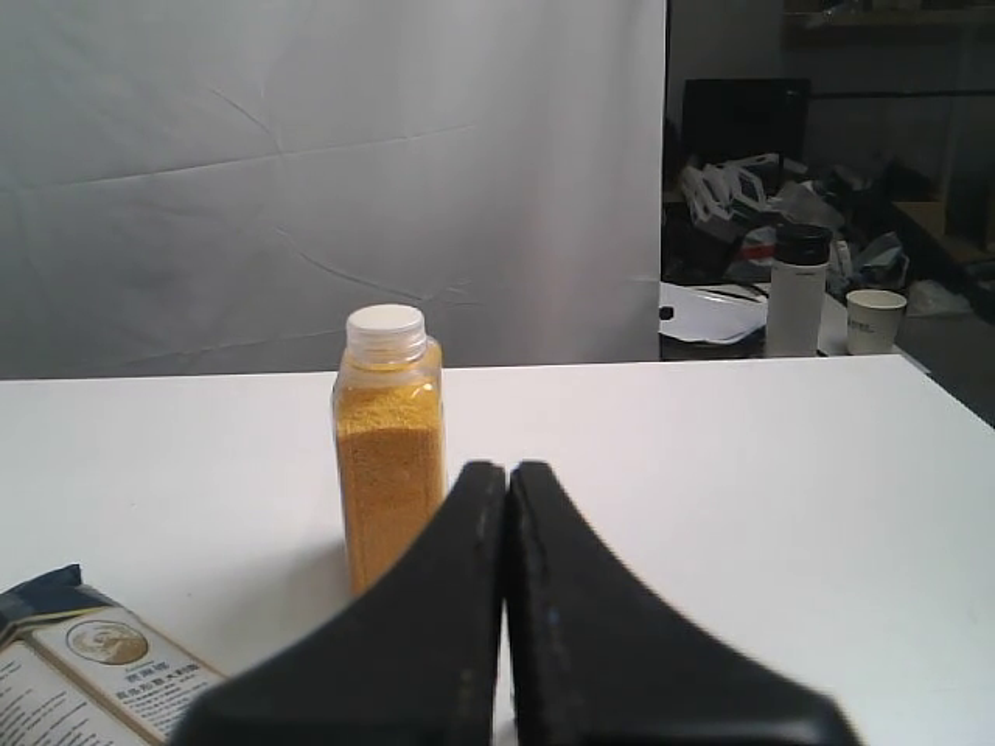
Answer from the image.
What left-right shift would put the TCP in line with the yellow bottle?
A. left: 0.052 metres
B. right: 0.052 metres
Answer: A.
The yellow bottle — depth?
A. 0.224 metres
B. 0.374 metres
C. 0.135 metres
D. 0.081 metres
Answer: B.
